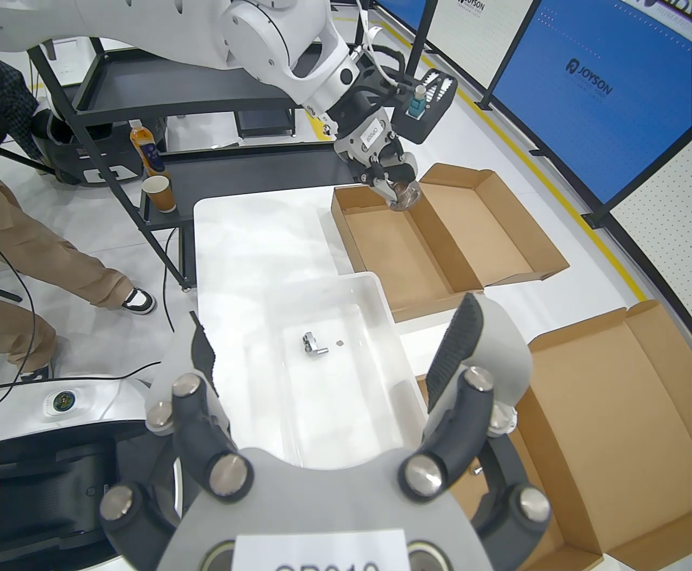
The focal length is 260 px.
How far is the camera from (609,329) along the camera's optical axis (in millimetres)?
400

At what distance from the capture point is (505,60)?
180.4 cm

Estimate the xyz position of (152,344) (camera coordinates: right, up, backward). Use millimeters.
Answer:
(-685, -230, -940)

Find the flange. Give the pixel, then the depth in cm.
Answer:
[405, 194], 39.4 cm

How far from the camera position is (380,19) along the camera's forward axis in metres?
2.88

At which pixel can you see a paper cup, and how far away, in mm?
(160, 194), 708 mm

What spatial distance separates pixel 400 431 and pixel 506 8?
110.46 inches

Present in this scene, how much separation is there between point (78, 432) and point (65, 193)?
49.44 inches

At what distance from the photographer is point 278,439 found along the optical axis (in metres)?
0.38

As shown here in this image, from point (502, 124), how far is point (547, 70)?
0.42 meters

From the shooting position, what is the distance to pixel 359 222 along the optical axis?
60.9cm

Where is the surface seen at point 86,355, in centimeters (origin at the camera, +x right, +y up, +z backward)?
(-88.6, -25.6, -87.7)

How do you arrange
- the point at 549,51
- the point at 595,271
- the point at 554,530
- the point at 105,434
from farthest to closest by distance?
1. the point at 549,51
2. the point at 595,271
3. the point at 105,434
4. the point at 554,530

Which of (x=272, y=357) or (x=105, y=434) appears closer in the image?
(x=272, y=357)

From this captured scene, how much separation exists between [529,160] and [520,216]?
5.378 feet

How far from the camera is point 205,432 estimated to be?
6.8 cm

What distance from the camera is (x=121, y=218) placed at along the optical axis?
118.0 cm

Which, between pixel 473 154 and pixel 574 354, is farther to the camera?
pixel 473 154

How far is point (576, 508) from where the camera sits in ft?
1.12

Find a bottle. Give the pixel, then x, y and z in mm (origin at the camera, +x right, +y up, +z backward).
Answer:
(145,145), at (-555, 394, -718)
